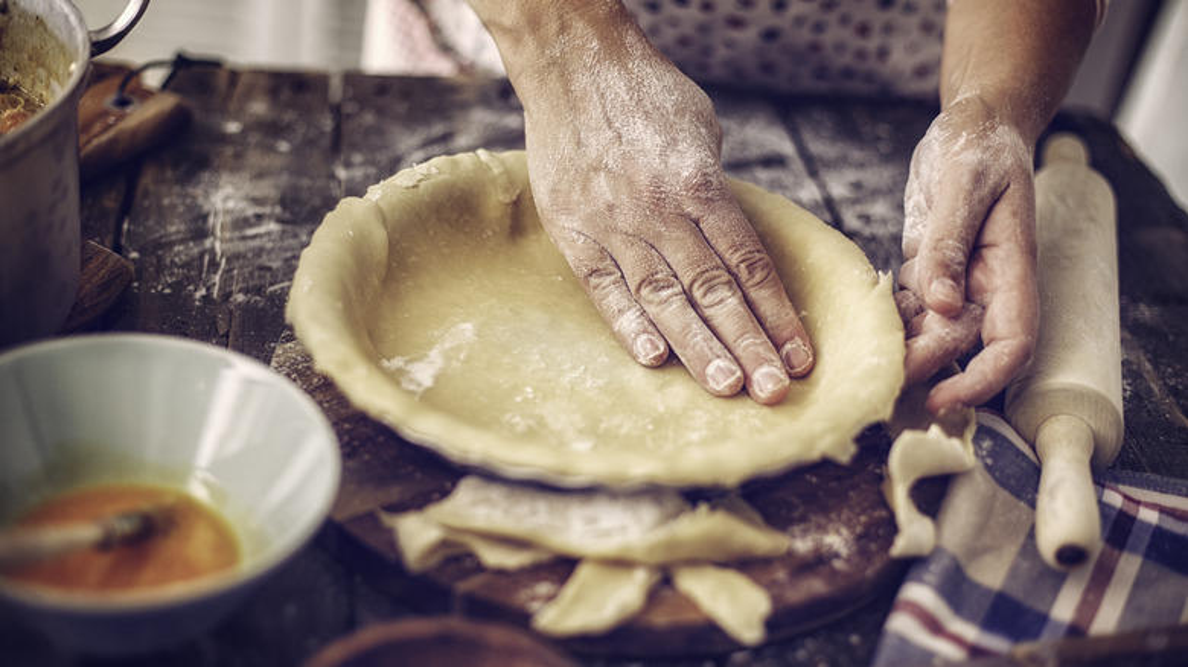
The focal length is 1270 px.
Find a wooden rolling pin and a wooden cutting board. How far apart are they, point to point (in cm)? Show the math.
Wooden rolling pin: at (1071, 351), depth ≈ 60.9 cm
Wooden cutting board: at (670, 622), depth ≈ 50.1 cm
Gap in the image plane ≈ 22.5 cm
Depth gap = 60.9 - 50.1 = 10.8 cm
Total distance = sqrt(gap in the image plane^2 + depth gap^2) = sqrt(22.5^2 + 10.8^2) = 25.0 cm
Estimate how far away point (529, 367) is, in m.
0.610
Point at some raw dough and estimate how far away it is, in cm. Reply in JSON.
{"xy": [544, 352], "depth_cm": 62.3}
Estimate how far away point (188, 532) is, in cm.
48.0
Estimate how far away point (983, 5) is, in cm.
72.4
